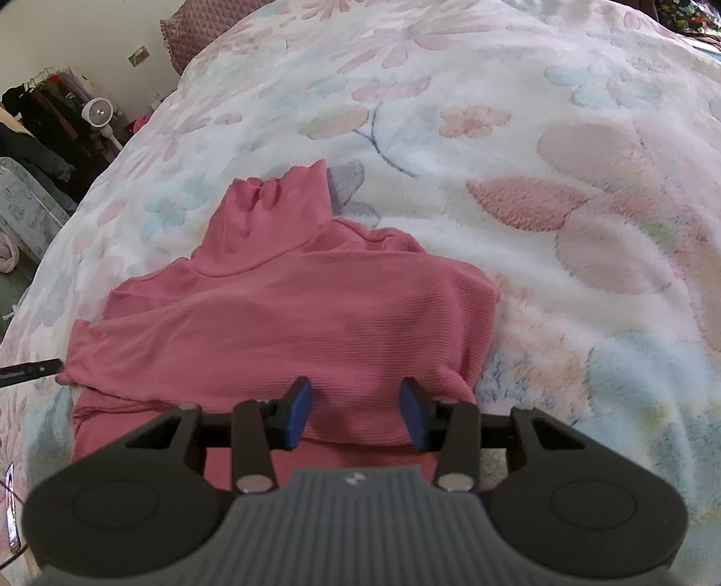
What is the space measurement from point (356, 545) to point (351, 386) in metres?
0.13

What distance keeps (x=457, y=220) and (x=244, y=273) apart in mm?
176

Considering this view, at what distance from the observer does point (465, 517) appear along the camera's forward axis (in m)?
0.04

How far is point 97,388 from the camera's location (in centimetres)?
25.5

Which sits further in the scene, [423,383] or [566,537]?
[423,383]

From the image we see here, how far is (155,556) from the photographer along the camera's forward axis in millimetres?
33

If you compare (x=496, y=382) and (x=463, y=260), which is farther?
(x=463, y=260)

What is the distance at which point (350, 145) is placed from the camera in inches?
13.71

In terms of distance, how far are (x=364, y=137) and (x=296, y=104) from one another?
0.23m

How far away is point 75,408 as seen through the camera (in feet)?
0.82

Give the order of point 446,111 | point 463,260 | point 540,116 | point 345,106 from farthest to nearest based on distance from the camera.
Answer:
point 345,106
point 446,111
point 540,116
point 463,260

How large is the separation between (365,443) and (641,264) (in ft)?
0.66

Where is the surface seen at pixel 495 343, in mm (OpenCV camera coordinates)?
(75, 28, 180)

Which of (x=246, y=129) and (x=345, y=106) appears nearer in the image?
(x=345, y=106)

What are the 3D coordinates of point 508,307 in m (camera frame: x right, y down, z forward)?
(0.087, 0.008, 0.191)

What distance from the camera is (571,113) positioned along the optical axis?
25.9 cm

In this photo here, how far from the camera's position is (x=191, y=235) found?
1.267ft

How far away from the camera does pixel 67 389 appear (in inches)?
11.73

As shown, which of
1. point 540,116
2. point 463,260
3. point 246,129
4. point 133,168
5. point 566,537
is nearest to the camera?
point 566,537

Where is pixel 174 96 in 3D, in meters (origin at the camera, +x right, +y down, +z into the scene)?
(-0.872, -0.938, 1.256)

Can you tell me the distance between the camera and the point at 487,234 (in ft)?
0.75

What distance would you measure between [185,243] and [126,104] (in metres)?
2.65

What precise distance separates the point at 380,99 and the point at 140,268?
0.38 meters
